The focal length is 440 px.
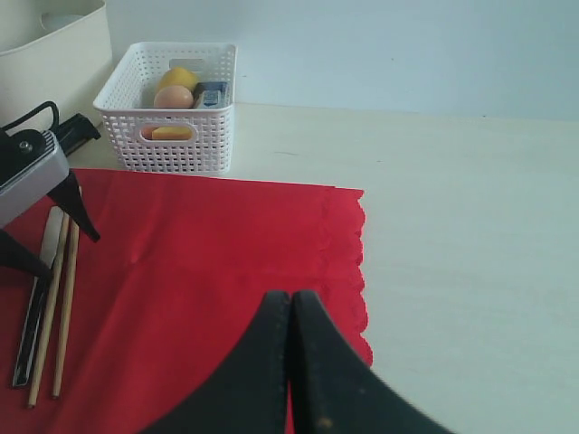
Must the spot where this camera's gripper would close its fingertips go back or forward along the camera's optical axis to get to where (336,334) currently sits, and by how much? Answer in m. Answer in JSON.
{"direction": "back", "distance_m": 0.028}

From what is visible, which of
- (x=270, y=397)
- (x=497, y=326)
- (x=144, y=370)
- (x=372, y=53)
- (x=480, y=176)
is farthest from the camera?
(x=372, y=53)

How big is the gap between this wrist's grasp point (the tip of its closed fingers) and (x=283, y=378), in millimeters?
40

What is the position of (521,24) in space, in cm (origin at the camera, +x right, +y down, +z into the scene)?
(30.2, -22.6, 58.1)

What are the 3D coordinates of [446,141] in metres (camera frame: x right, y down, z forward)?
(0.214, -0.079, 0.604)

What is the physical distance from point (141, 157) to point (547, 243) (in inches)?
17.21

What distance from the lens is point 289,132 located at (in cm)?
61.6

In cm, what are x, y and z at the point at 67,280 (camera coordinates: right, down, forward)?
(-18.9, 7.0, 38.7)

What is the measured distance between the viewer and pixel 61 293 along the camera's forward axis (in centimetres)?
37.9

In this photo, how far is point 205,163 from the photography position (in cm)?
51.7

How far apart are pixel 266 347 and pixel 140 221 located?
0.389 m

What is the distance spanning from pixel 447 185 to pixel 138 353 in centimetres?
37.5

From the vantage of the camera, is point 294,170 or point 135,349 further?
point 294,170

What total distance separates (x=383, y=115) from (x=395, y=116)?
0.018 meters

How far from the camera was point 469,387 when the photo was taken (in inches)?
12.76

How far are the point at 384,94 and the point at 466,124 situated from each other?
0.405 feet

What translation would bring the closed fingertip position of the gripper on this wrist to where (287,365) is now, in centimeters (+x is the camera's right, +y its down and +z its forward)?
(-0.2, 0.1, -2.6)

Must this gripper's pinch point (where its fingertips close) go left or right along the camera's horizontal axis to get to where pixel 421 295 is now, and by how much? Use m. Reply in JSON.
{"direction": "right", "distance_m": 0.115}

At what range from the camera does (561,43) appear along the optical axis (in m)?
0.591

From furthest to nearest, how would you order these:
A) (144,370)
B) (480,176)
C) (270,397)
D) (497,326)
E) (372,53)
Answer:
(372,53), (480,176), (497,326), (144,370), (270,397)

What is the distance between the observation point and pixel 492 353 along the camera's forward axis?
1.141 ft

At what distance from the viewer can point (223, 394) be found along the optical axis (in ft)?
0.232

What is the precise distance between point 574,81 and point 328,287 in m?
0.491

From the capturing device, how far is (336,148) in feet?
1.921

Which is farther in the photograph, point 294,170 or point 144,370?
point 294,170

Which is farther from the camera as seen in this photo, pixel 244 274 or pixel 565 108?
pixel 565 108

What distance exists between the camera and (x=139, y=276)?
1.291 feet
